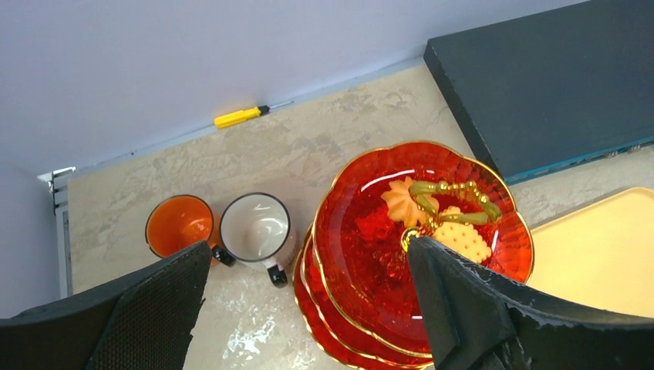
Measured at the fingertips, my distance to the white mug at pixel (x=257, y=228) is 37.0 cm.
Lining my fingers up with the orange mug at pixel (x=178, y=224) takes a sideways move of 20.5 cm left.
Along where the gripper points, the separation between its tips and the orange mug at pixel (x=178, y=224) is 19.0 cm.
